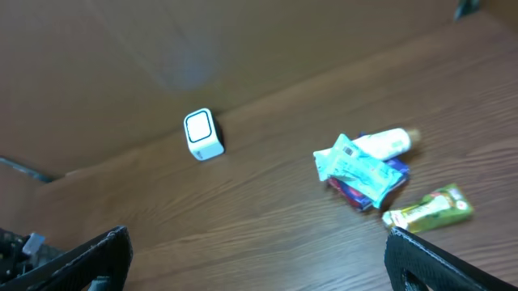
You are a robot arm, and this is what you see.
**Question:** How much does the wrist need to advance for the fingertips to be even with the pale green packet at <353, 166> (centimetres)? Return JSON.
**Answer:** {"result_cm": 36.0}

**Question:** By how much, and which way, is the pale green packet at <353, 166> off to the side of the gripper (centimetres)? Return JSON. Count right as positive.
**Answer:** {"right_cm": 17.9}

